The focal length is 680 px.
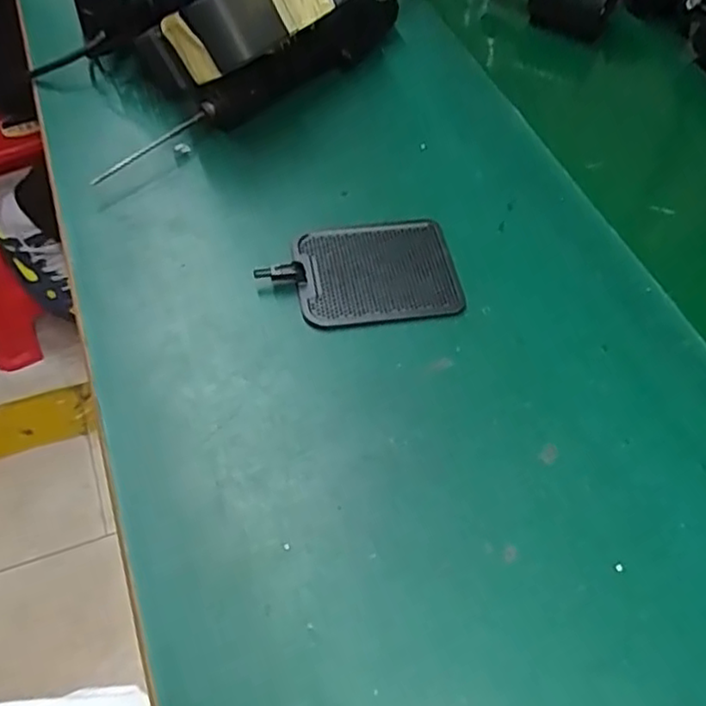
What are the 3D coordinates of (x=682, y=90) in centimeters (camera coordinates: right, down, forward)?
(31.6, -25.2, 65.0)

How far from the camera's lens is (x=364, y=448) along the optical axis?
354 millimetres

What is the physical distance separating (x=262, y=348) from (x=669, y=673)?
0.257 m

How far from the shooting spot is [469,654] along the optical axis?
0.984ft

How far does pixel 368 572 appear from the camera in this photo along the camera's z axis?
1.047 ft

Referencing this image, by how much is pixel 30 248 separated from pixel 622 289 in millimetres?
917

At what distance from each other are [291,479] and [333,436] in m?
0.032

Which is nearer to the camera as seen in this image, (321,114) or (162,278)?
(162,278)

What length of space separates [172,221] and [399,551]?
10.06 inches

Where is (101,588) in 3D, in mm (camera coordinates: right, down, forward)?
(-390, 365, 1048)

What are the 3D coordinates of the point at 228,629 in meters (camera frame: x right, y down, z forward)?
(-0.055, 0.123, 0.300)

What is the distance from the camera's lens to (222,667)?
11.46 inches

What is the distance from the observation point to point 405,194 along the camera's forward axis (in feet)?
1.568

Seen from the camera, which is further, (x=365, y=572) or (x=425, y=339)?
(x=425, y=339)

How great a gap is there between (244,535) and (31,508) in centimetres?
92.9

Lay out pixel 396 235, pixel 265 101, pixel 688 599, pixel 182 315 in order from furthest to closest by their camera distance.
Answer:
1. pixel 265 101
2. pixel 396 235
3. pixel 182 315
4. pixel 688 599

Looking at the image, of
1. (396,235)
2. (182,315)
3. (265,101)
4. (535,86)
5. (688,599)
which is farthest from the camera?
(535,86)

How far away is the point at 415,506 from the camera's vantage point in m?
0.336

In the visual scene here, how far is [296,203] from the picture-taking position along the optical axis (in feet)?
1.537

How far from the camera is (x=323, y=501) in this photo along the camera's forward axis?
0.338 meters

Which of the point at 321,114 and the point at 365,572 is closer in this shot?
the point at 365,572

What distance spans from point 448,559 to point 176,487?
0.138 m

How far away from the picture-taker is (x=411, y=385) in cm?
37.7
